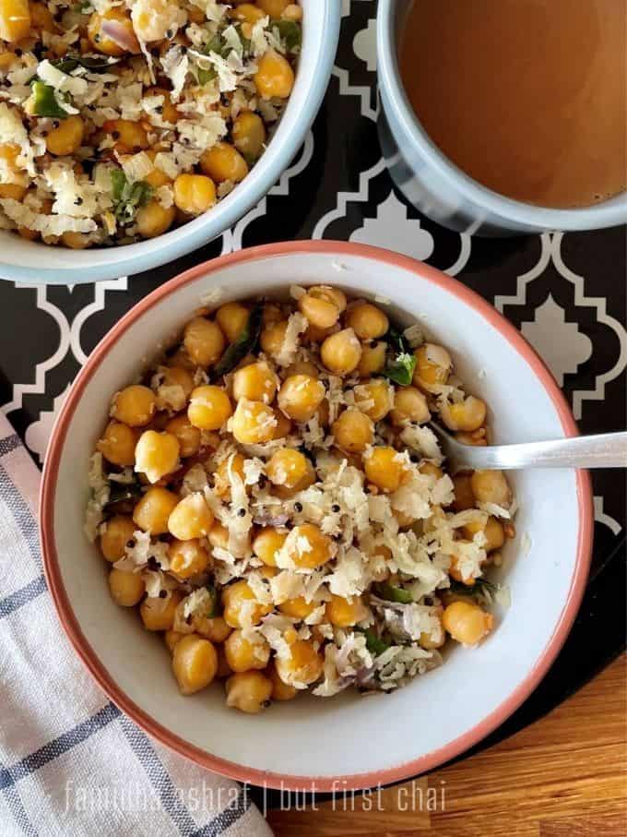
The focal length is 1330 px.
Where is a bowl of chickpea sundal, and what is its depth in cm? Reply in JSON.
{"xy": [313, 519], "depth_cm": 33.1}
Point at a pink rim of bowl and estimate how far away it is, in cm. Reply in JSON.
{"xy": [233, 767], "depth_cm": 31.9}
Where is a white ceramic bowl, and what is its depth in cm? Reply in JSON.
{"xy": [343, 718], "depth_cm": 33.7}
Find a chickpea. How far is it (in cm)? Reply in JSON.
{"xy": [194, 663], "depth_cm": 33.2}
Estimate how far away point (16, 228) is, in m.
0.34
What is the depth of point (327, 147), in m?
0.37
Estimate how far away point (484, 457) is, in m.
0.34
